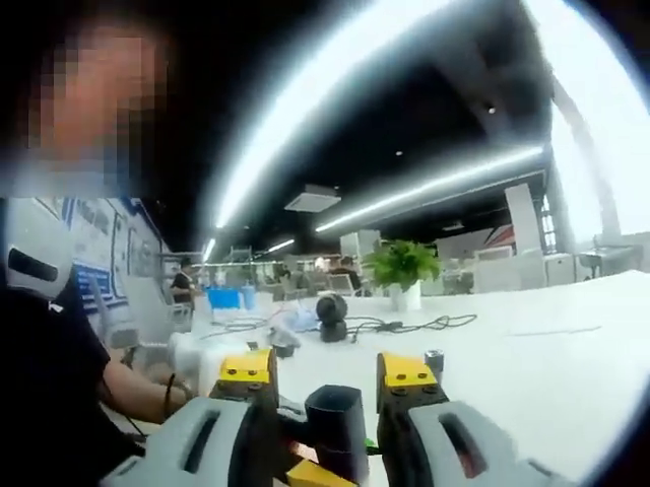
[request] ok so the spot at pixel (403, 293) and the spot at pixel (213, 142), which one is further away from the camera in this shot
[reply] the spot at pixel (213, 142)
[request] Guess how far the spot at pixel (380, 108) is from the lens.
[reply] about 1.97m
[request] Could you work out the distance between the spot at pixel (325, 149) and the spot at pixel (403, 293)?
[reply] about 2.44m
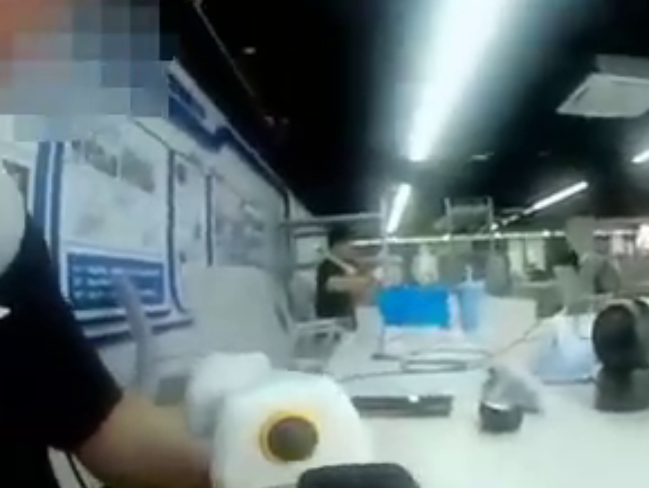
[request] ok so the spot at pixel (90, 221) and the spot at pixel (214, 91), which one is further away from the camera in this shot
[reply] the spot at pixel (214, 91)
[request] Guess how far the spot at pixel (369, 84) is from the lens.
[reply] about 3.89m
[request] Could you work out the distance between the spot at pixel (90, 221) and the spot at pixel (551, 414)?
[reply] about 2.02m
